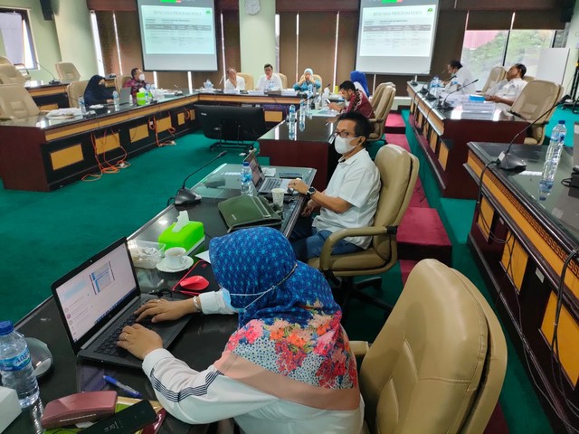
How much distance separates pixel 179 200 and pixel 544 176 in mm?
1916

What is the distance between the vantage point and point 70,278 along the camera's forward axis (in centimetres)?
102

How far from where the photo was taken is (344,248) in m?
2.09

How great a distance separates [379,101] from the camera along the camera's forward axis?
232 inches

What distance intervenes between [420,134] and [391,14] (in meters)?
3.59

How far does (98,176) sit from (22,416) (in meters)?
4.24

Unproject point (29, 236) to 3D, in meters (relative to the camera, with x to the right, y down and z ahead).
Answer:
(-2.12, 0.16, 3.24)

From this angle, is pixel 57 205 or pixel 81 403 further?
pixel 57 205

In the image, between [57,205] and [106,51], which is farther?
[106,51]

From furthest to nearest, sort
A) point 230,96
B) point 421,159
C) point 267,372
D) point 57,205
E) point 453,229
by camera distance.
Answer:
1. point 230,96
2. point 421,159
3. point 57,205
4. point 453,229
5. point 267,372

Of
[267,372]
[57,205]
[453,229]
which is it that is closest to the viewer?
[267,372]

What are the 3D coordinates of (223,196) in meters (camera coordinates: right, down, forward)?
(-0.37, -0.11, 2.23)

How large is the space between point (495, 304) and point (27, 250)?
3256 mm

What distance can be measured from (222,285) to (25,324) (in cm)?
68

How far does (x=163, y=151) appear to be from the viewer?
591cm

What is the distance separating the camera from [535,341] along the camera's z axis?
1.77 m

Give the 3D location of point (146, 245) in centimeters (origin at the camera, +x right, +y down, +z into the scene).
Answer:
(-59, 12, 164)

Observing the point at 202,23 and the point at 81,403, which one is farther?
the point at 202,23

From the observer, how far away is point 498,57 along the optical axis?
849 cm

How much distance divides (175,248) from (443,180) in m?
3.02

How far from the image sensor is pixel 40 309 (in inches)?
49.6

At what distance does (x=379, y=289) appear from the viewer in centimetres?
251

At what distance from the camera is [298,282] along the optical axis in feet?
3.05
